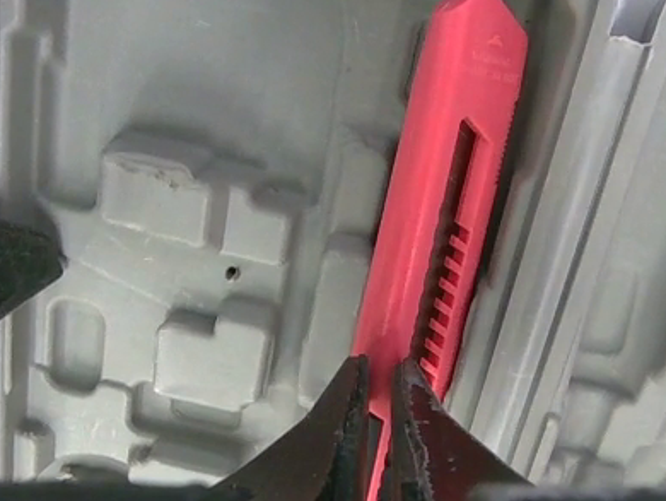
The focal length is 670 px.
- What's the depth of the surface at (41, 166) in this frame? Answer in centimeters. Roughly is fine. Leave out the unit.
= 17
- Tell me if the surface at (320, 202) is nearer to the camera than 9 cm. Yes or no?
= No.
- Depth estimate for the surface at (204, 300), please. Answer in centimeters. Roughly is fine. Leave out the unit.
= 17
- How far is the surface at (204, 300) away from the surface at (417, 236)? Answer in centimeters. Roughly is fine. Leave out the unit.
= 6
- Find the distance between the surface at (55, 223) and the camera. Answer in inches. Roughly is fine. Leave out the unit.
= 7
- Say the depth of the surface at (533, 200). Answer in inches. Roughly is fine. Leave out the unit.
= 5
